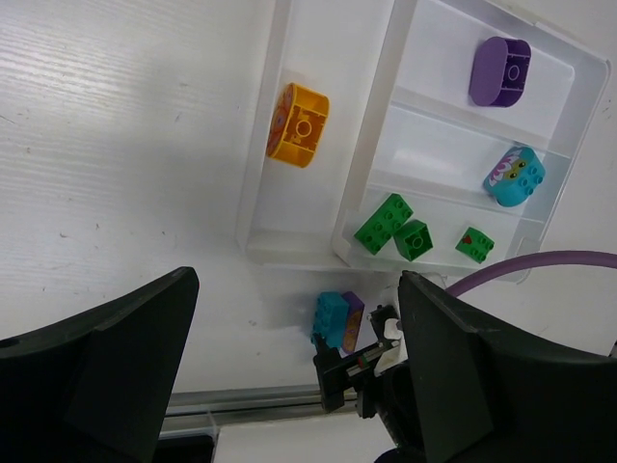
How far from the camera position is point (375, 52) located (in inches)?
13.57

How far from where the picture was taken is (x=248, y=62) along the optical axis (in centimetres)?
31.0

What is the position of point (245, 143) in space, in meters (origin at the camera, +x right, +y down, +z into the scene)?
(-0.055, -0.080, 0.331)

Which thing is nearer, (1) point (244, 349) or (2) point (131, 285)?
(2) point (131, 285)

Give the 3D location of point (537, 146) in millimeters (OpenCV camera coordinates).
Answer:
(275, -107, 451)

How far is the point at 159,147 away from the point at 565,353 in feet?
1.003

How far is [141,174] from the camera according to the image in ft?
1.011

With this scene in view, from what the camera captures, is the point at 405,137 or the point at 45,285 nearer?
the point at 45,285

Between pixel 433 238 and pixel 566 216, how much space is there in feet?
0.764

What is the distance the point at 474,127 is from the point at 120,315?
16.32 inches

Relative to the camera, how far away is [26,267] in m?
0.300

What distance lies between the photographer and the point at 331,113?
1.145 feet

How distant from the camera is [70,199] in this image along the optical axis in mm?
295

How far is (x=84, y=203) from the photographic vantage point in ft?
0.984

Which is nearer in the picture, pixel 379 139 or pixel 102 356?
pixel 102 356

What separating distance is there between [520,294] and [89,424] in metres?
0.585

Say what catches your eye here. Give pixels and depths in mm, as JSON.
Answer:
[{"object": "tray", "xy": [253, 206], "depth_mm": 324}, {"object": "orange brick", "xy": [297, 124], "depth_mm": 301}]

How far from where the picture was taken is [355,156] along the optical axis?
14.56 inches
